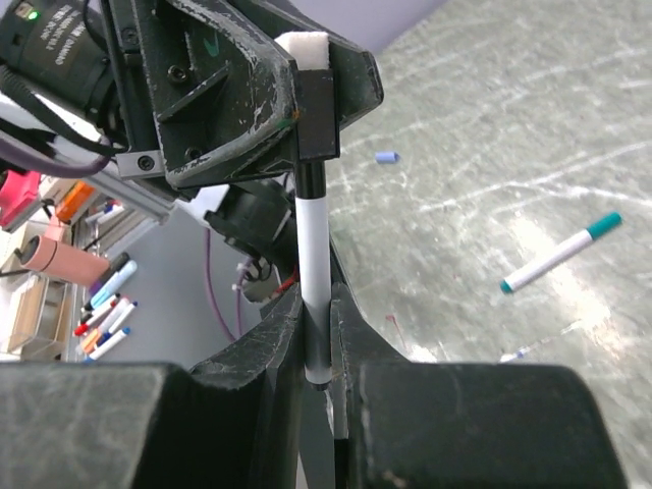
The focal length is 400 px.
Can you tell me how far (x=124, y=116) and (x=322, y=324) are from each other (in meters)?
0.117

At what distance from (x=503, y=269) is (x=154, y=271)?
58.7 cm

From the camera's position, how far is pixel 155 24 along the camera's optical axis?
0.141 m

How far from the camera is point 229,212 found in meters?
0.434

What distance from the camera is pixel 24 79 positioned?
198 millimetres

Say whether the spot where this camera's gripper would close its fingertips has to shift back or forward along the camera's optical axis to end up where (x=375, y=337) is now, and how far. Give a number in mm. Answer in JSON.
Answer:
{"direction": "back", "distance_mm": 58}

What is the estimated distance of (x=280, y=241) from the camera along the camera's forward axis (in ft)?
1.606

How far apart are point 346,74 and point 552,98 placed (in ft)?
1.483

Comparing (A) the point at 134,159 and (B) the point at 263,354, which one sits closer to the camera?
(B) the point at 263,354

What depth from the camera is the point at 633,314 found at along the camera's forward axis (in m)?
0.334

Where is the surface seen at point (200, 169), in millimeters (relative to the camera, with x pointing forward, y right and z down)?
(134, -45, -24)

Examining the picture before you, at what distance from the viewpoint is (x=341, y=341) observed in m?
0.089

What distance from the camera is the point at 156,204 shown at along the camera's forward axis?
29.63 inches

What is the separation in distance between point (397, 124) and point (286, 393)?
1.771ft

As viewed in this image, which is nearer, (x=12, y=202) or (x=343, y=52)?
(x=343, y=52)

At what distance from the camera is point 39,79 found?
19.8cm

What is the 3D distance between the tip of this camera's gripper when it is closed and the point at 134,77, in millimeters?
110

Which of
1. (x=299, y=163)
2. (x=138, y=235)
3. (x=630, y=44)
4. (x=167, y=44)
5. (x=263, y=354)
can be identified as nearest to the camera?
(x=263, y=354)

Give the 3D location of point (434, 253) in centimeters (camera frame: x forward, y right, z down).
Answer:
(45.3, 11.4, 1.2)

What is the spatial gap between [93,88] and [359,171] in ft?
1.299

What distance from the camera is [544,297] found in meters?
0.374

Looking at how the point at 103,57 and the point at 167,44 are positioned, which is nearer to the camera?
the point at 167,44

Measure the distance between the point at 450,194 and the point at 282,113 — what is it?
411mm

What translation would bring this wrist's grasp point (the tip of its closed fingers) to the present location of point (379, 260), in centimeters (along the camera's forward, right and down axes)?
(33.8, 6.1, 0.3)

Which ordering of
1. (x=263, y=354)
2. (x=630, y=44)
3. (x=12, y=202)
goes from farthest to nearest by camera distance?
(x=12, y=202)
(x=630, y=44)
(x=263, y=354)

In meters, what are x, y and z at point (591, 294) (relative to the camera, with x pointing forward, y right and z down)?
(0.356, 0.232, 0.047)

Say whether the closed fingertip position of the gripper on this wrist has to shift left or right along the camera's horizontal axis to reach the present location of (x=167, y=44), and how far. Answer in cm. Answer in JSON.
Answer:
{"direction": "left", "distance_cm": 5.4}
